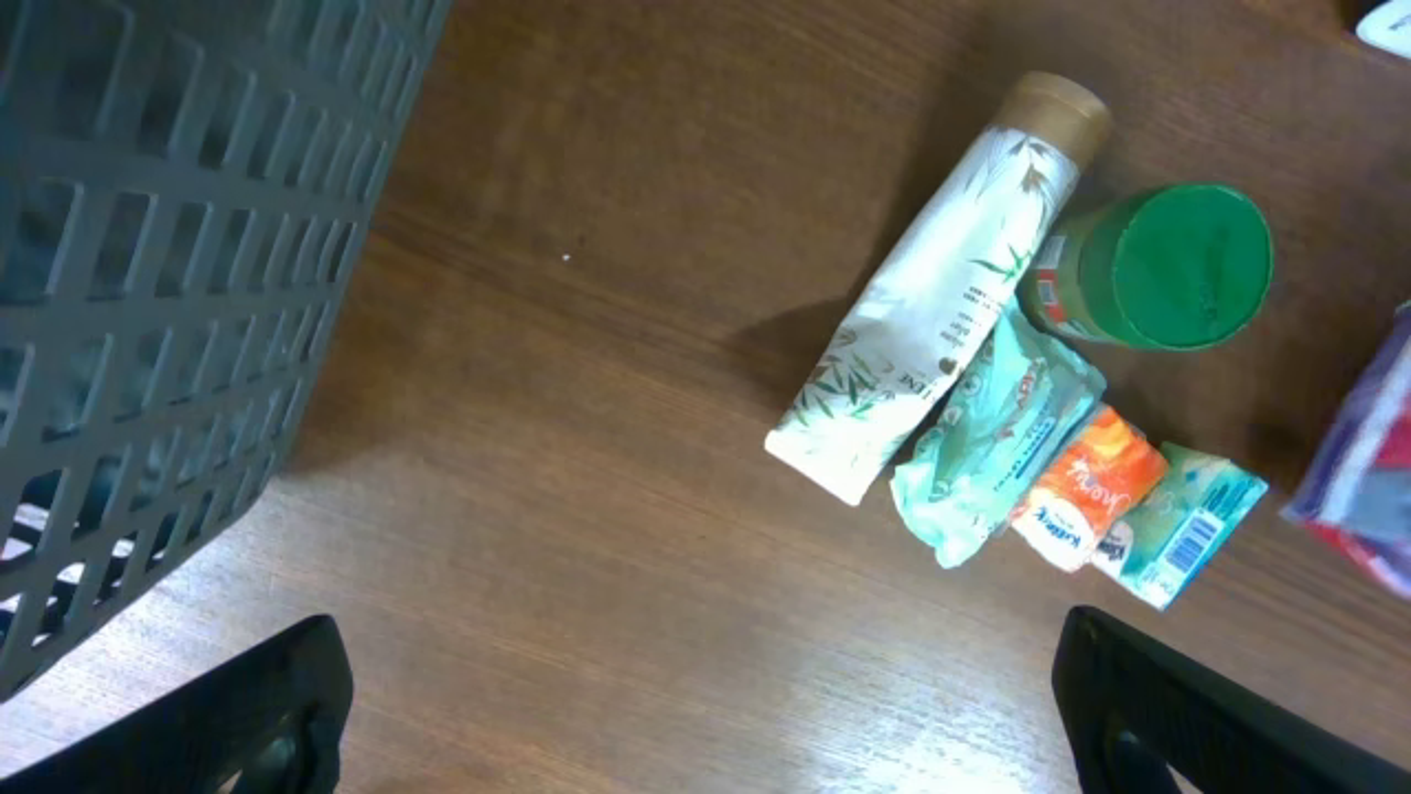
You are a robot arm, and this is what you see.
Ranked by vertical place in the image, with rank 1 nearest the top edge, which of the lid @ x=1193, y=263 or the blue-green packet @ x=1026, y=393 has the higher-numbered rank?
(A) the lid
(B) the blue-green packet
(B) the blue-green packet
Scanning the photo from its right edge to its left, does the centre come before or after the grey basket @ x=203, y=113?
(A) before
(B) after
(A) before
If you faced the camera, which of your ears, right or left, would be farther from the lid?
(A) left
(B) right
(B) right
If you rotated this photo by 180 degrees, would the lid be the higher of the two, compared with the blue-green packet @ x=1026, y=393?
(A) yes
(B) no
(B) no
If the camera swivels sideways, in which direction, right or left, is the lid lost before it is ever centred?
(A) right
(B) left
(B) left
